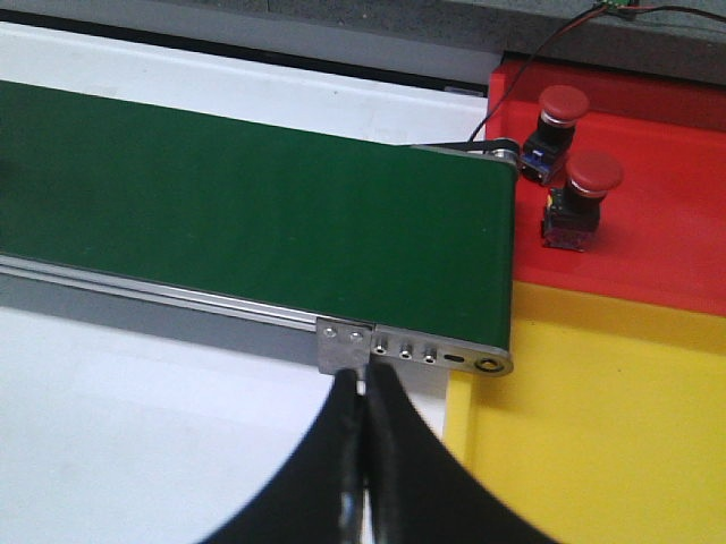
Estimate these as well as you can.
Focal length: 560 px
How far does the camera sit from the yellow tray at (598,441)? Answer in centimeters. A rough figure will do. Somewhere near 35cm.
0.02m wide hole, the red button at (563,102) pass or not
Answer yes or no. no
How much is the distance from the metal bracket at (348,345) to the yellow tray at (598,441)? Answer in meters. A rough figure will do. ~0.17m
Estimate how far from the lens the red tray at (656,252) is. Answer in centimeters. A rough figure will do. The camera is 44cm from the red tray at (656,252).
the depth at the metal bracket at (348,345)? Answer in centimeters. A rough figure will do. The depth is 34cm.
